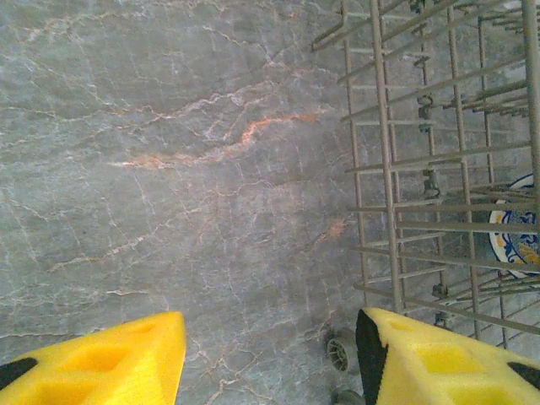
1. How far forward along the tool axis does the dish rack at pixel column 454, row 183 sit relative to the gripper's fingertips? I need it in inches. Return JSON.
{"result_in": 11.7}
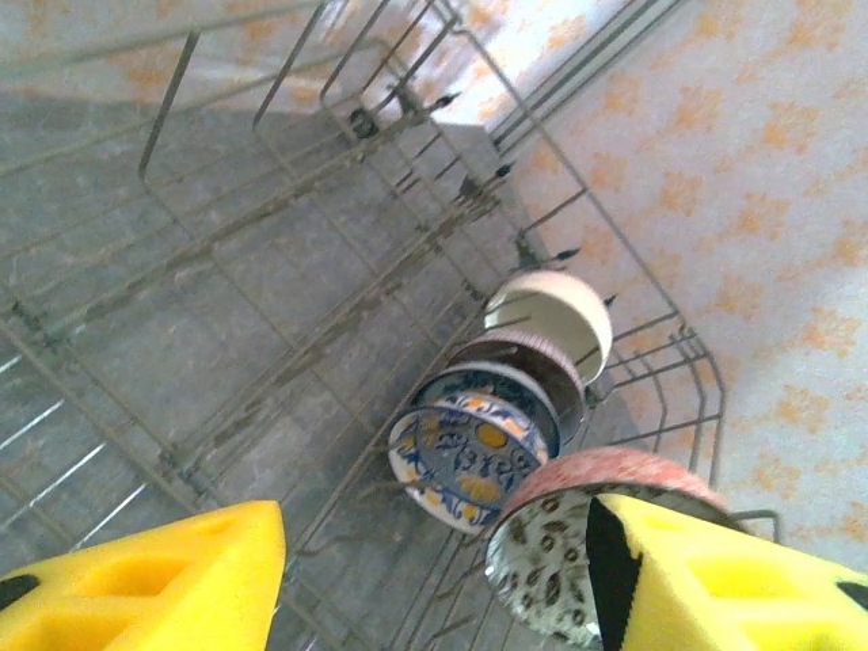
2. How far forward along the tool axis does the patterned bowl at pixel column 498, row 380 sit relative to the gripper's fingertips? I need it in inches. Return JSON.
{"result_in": 9.9}
